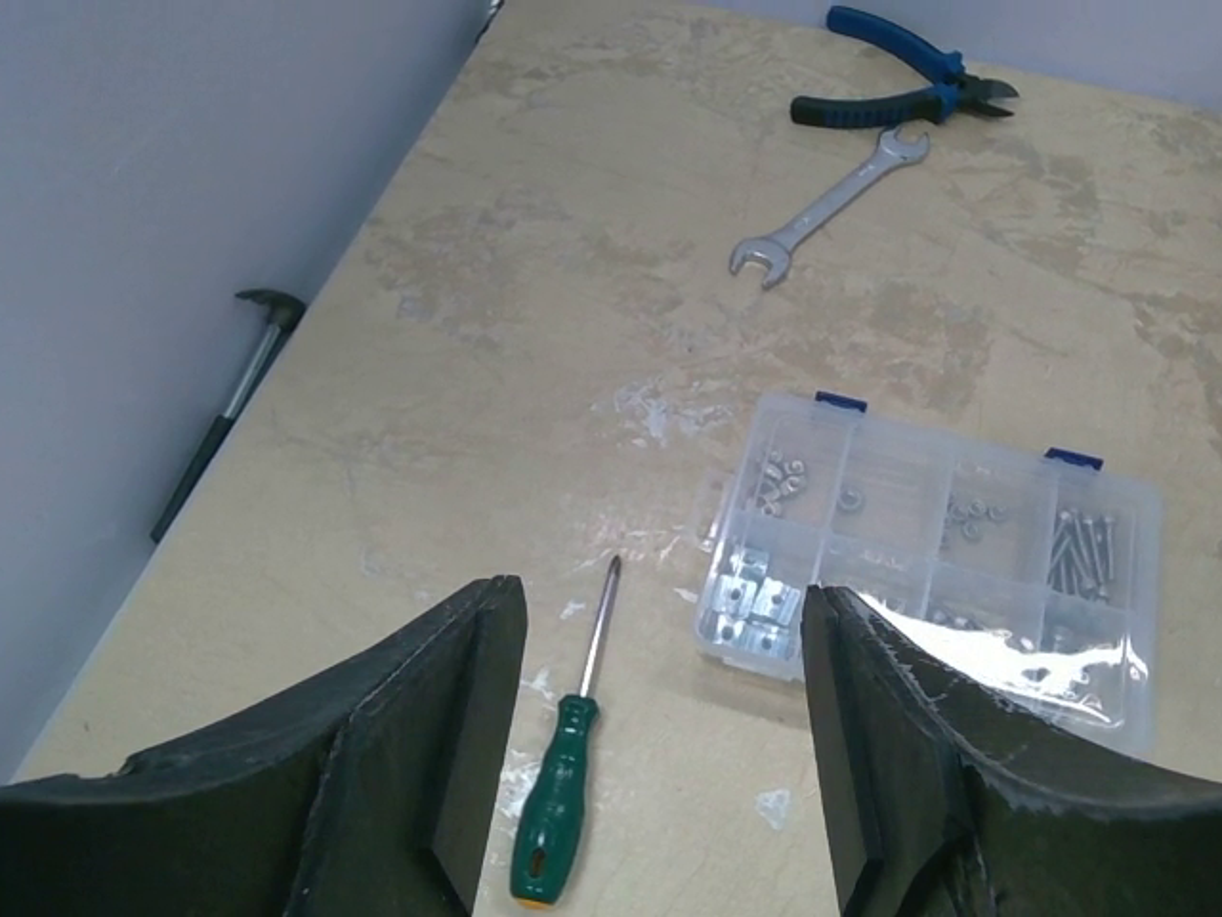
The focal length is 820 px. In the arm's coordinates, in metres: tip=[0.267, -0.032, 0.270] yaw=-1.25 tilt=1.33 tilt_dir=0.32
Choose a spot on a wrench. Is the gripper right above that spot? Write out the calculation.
Wrench: pixel (762, 249)
Spot straight below the gripper: (688, 783)
Gap right in the image ~ 0.044 m
Gap up in the image ~ 0.306 m
Image right, in the arm's axes = (cos(yaw), sin(yaw)) = (cos(-1.25), sin(-1.25)) = (0.315, -0.949)
Image up, in the arm's axes = (-sin(yaw), cos(yaw)) = (0.949, 0.315)
Move = gap right * image right + gap up * image up = 0.044 * (0.315, -0.949) + 0.306 * (0.949, 0.315) = (0.304, 0.055) m
Goal = tip + move = (0.267, -0.032) + (0.304, 0.055) = (0.571, 0.023) m
Distance to move = sqrt(0.304**2 + 0.055**2) = 0.309 m
Lined up (within 0.02 m)? 0.309 >= 0.02, so no
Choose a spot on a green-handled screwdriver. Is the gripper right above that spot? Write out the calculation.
Green-handled screwdriver: pixel (554, 803)
Spot straight below the gripper: (688, 783)
Gap right in the image ~ -0.056 m
Gap up in the image ~ -0.011 m
Image right, in the arm's axes = (cos(yaw), sin(yaw)) = (cos(-1.25), sin(-1.25)) = (0.315, -0.949)
Image up, in the arm's axes = (-sin(yaw), cos(yaw)) = (0.949, 0.315)
Move = gap right * image right + gap up * image up = -0.056 * (0.315, -0.949) + (-0.011) * (0.949, 0.315) = (-0.028, 0.050) m
Goal = tip + move = (0.267, -0.032) + (-0.028, 0.050) = (0.239, 0.018) m
Distance to move = sqrt((-0.028)**2 + 0.050**2) = 0.057 m
Lined up (within 0.02 m)? 0.057 >= 0.02, so no
